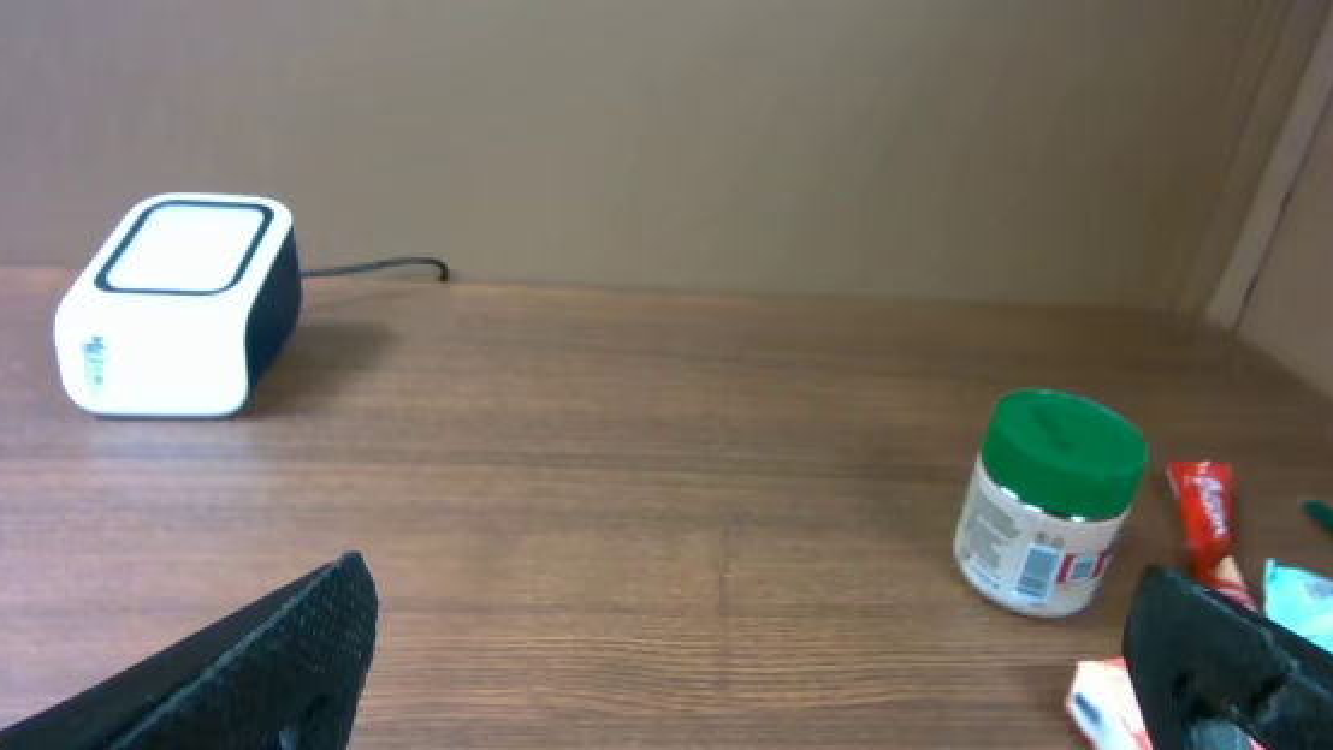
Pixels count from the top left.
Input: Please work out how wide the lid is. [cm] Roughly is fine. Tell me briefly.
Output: 6cm or so.
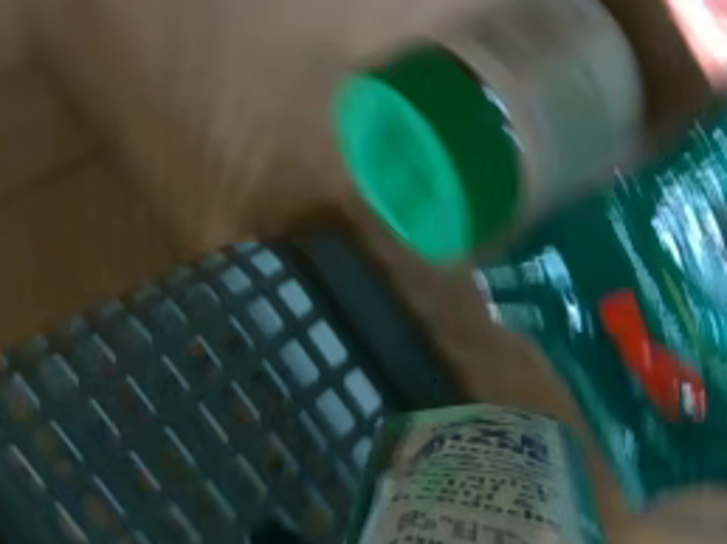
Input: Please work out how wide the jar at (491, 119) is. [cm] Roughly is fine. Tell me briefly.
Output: 6cm or so.
